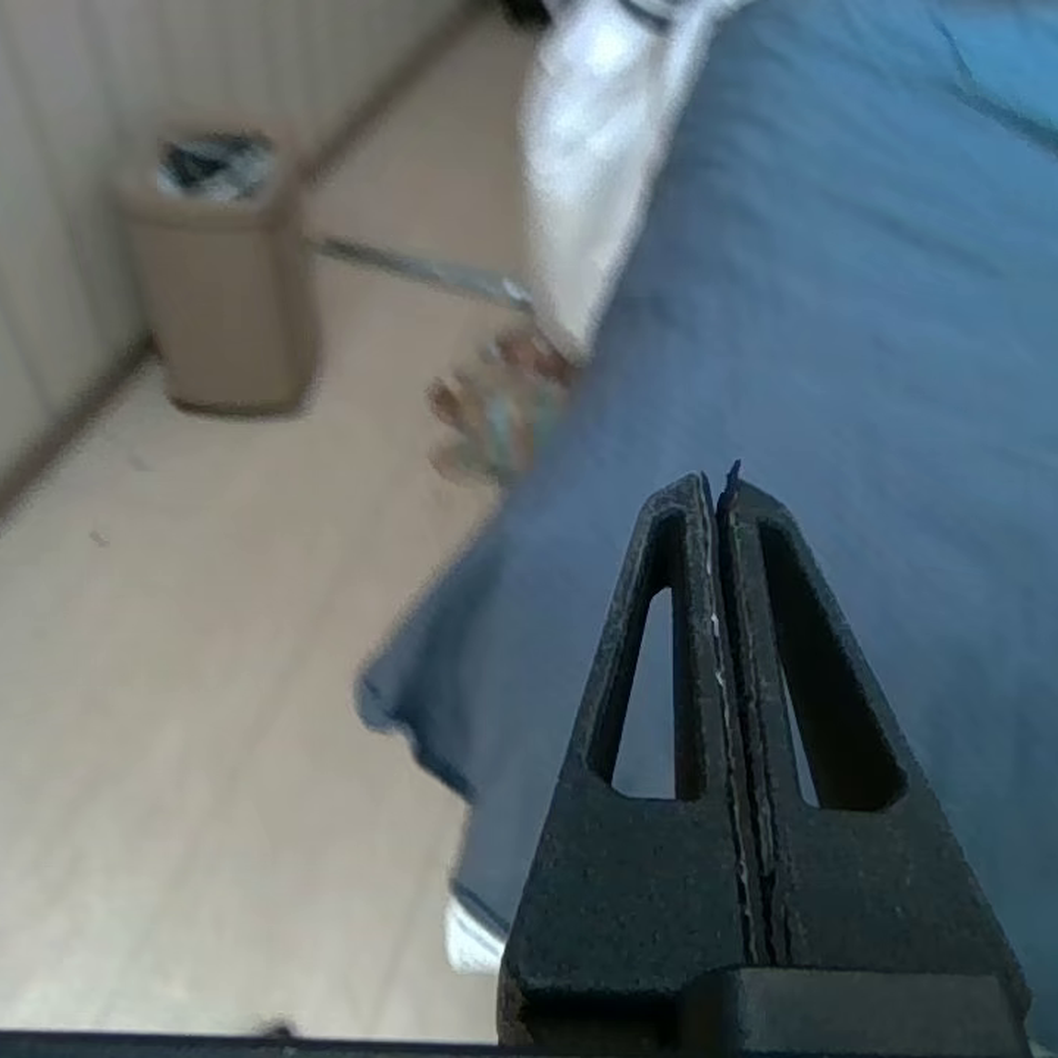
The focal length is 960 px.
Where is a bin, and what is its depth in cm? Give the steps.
Pixel: (219, 254)
Edges: (138, 278), (304, 260)
Span in the image = √((304 − 138)² + (278 − 260)²) = 167 px
Physical span ≈ 15.3 cm
Depth = focal length × physical span / span in the image = 960 × 15.3 / 167 = 88.0 cm
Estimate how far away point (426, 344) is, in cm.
110.7
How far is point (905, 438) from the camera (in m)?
0.369
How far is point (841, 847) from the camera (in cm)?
7.9
